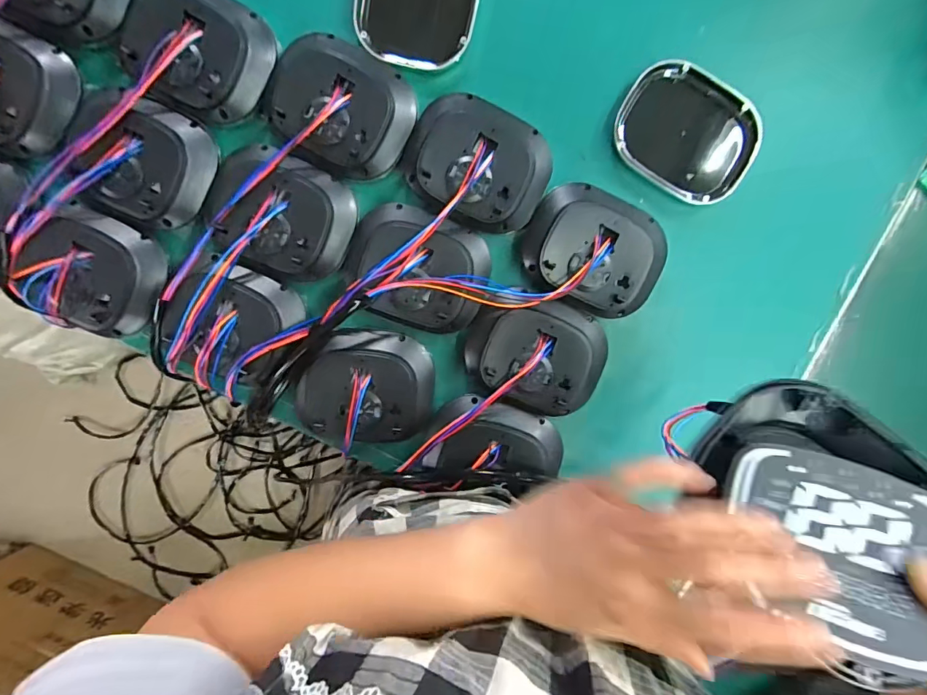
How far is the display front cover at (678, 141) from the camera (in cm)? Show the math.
Edges: (627, 92), (747, 172)
Physical size ≈ 15.0 cm
Size in the image = √((747 - 627)² + (172 - 92)²) = 144 px
Focal length ≈ 460 px
Distance from the camera = focal length × physical size / size in the image = 460 × 15.0 / 144 = 47.9 cm
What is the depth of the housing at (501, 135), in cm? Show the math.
Edges: (414, 129), (540, 198)
Physical size ≈ 14.4 cm
Size in the image = √((540 - 414)² + (198 - 129)²) = 144 px
Distance from the camera = focal length × physical size / size in the image = 460 × 14.4 / 144 = 46.0 cm
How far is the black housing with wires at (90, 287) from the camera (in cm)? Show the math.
Edges: (19, 254), (150, 319)
Physical size ≈ 14.2 cm
Size in the image = √((150 - 19)² + (319 - 254)²) = 146 px
Distance from the camera = focal length × physical size / size in the image = 460 × 14.2 / 146 = 44.7 cm
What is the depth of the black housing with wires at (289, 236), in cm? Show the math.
Edges: (212, 184), (348, 248)
Physical size ≈ 14.4 cm
Size in the image = √((348 - 212)² + (248 - 184)²) = 150 px
Distance from the camera = focal length × physical size / size in the image = 460 × 14.4 / 150 = 44.2 cm
